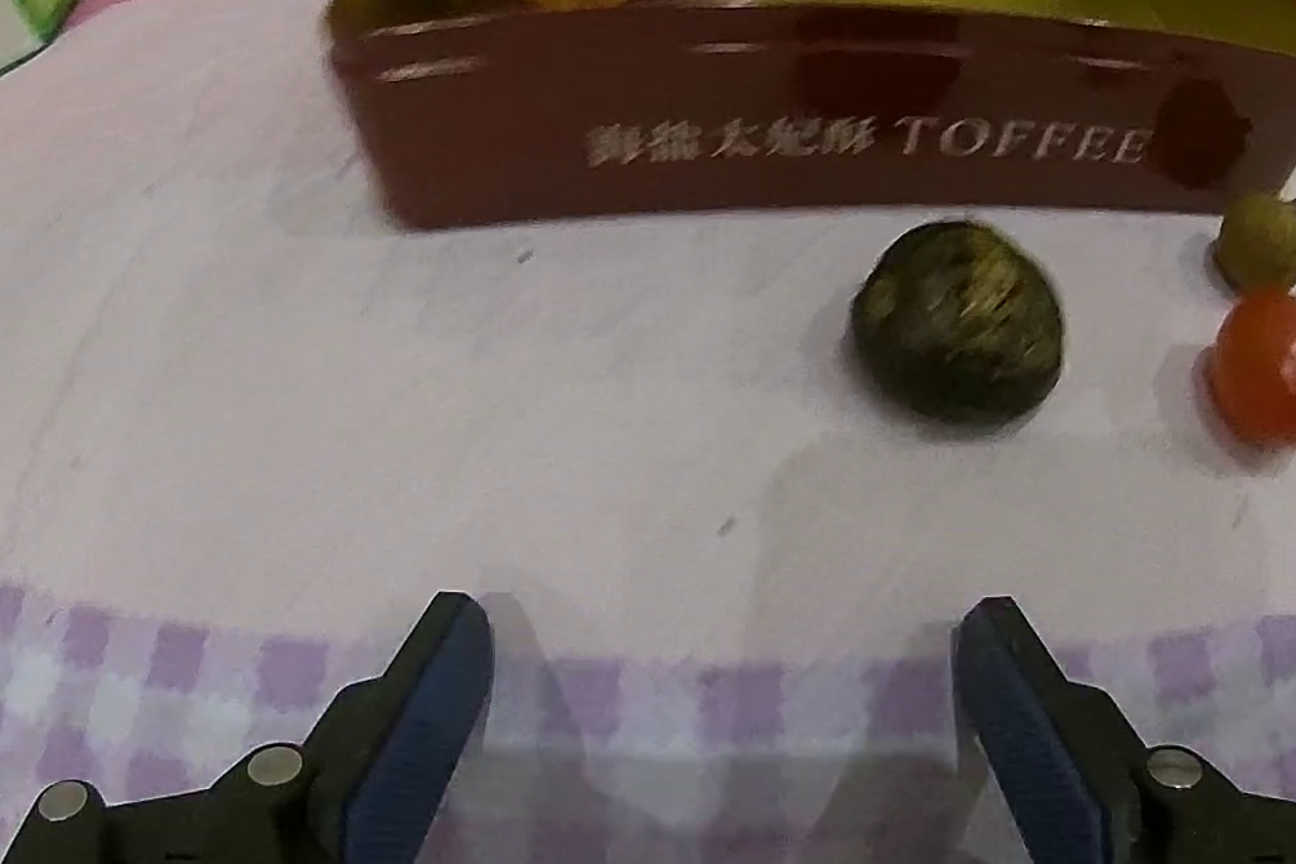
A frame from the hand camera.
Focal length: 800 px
Would sliding the dark fruit at (957, 316) a little leftward in the image bring it nearer to the small red fruit at (1279, 363)?
no
Which side of the small red fruit at (1279, 363), right or left in the image, would need padding to protect it from a sideways knock against the dark fruit at (957, 316)?
left
